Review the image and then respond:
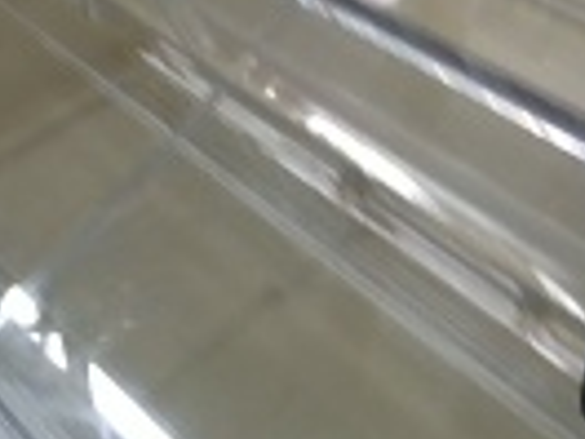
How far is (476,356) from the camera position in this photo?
332mm

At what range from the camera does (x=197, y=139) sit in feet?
1.26

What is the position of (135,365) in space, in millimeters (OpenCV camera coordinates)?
(-52, 48, 316)

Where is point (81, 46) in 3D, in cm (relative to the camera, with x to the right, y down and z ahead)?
(-8.5, -7.0, 38.3)

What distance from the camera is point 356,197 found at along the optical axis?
37.2cm

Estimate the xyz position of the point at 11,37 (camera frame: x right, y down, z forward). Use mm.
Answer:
(-104, -68, 346)

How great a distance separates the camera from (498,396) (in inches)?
12.75

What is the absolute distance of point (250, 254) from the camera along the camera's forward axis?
0.35 meters

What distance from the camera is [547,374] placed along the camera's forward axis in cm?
33.1

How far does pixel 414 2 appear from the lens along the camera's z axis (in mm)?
281

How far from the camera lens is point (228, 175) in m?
0.38

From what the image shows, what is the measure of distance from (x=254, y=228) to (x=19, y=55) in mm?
110

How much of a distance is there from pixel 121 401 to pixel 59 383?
0.02 metres

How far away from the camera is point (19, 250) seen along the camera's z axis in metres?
0.34
